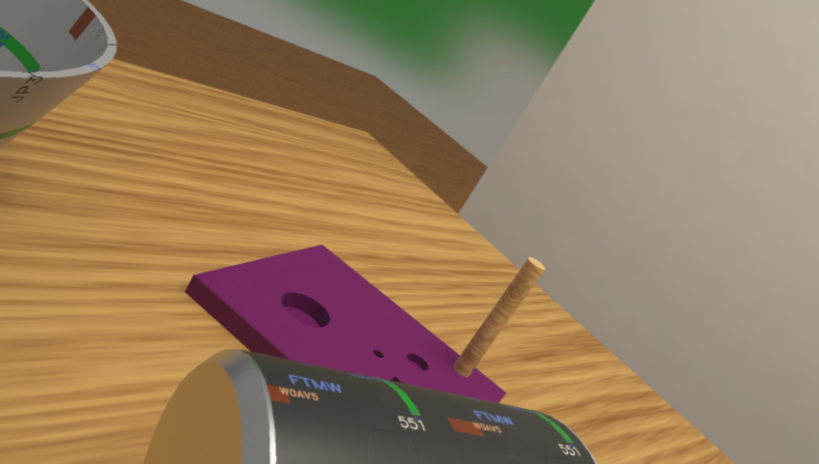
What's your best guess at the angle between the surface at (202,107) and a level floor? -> 0 deg.
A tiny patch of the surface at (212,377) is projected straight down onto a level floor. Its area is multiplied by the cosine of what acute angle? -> 90 deg.
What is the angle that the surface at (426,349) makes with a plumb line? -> 90 deg.
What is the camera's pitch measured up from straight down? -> 71 deg.
